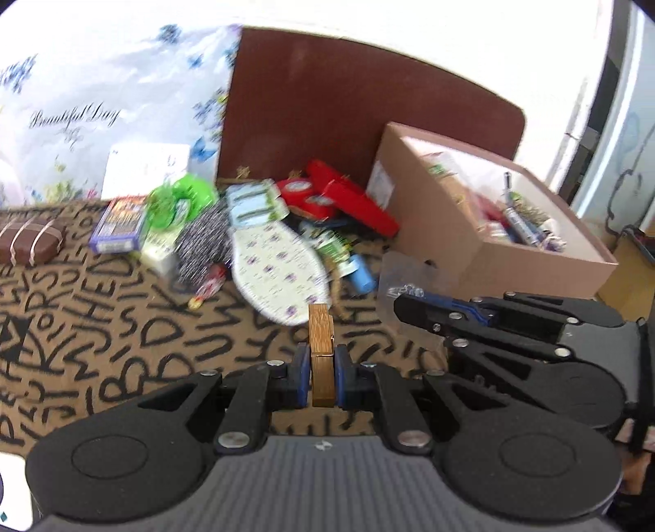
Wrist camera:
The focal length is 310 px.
what depth is the brown board at (x=348, y=107) at
(in cm) Round it.
I'd estimate 37 centimeters.
Tell me how far into the scene the wooden clothespin at (x=321, y=356) sits, measured from the camera. (in cm) Round it.
I'd say 13 centimeters.
i need the depth for the blue tube at (x=362, y=276)
(in cm) Round it.
I'd estimate 31 centimeters.
Tell me which of the point at (x=258, y=30) and the letter-printed table at (x=102, y=327) is more distant from the lens.
The point at (x=258, y=30) sits farther back.
From where this photo was taken, how far away is the purple card box at (x=119, y=223) (cm)? Round it.
Estimated at 27 centimeters.
Figure out whether the floral insole at (x=278, y=269) or the point at (x=344, y=171) is nearer the camera.
The floral insole at (x=278, y=269).
